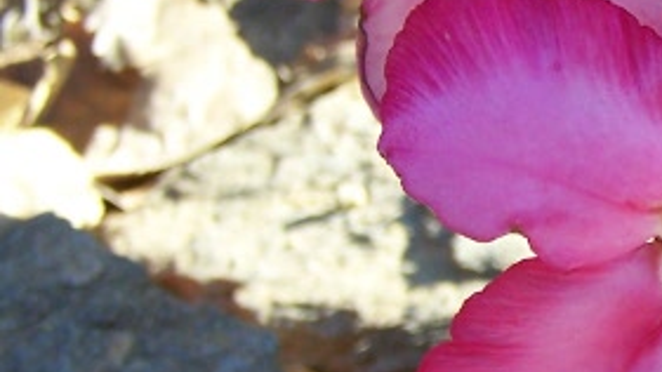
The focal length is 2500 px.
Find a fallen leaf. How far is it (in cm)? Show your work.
Pixel: (159, 83)
Endpoints: (45, 118), (255, 55)
Size in pixels = sqrt((255 - 45)^2 + (118 - 55)^2) = 219 px
Actual size: about 3.0 cm
Distance from the camera = focal length * actual size / size in pixels = 2500 * 3.0 / 219 = 34.2 cm
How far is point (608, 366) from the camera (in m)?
0.213
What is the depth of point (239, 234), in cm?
31.7
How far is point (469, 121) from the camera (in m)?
0.205
